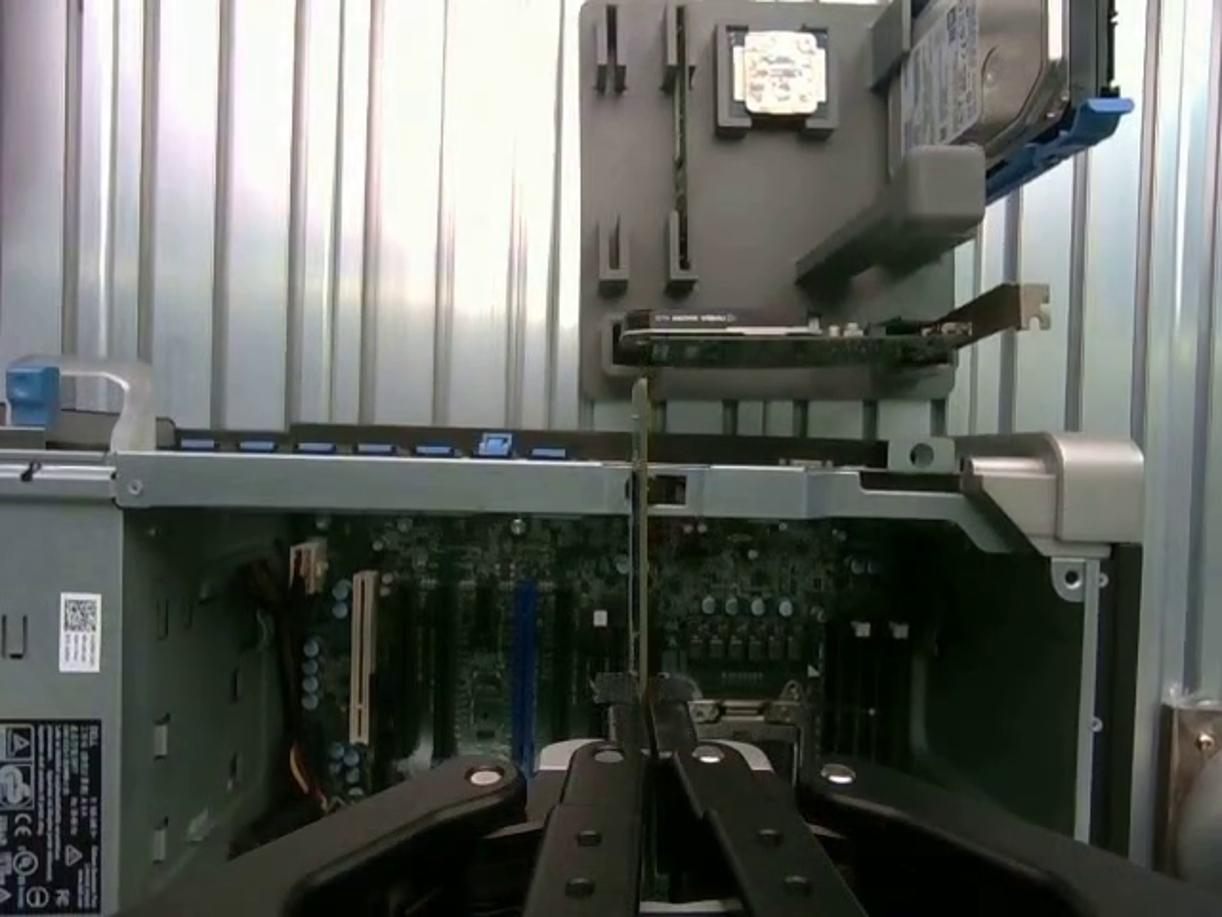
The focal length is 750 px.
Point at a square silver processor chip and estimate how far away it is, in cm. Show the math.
Position in the image: (783, 65)
Edge pixels: (737, 73), (825, 73)
Size in pixels = 825 - 737 = 88 px
Actual size ≈ 4.7 cm
Distance = focal length · actual size / size in pixels = 750 · 4.7 / 88 = 40.1 cm
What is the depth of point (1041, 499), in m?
0.256
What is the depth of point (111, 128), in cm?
39.9
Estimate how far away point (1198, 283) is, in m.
0.432
